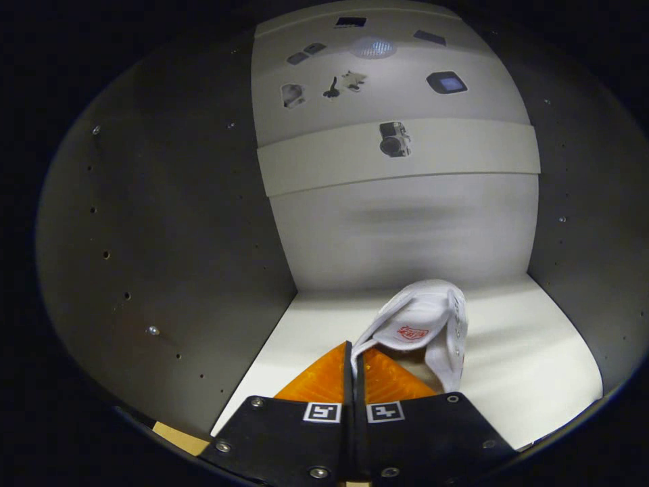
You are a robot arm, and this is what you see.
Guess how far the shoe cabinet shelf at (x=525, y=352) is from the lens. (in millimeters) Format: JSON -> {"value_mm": 111}
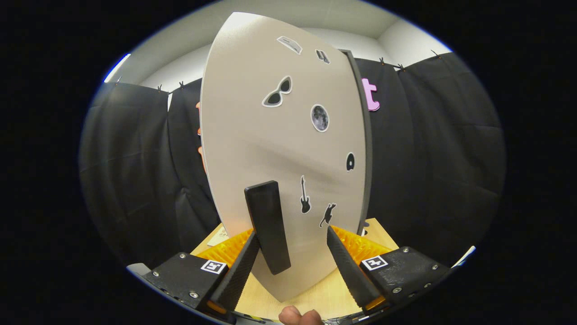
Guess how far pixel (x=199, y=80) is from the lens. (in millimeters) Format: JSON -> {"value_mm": 816}
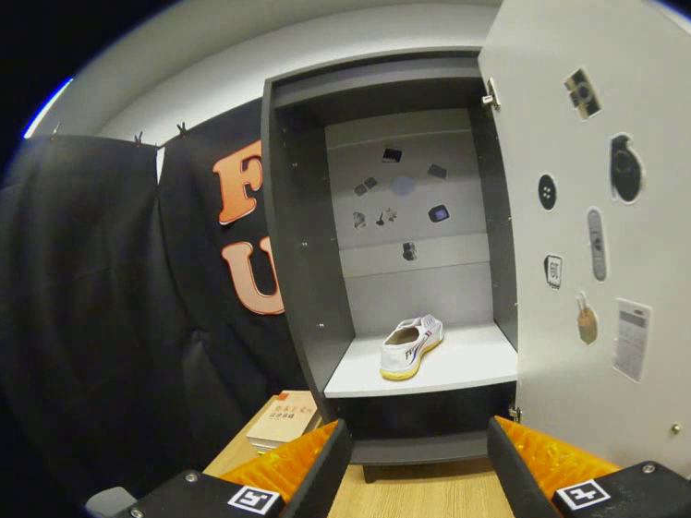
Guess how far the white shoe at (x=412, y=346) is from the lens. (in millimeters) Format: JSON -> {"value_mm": 490}
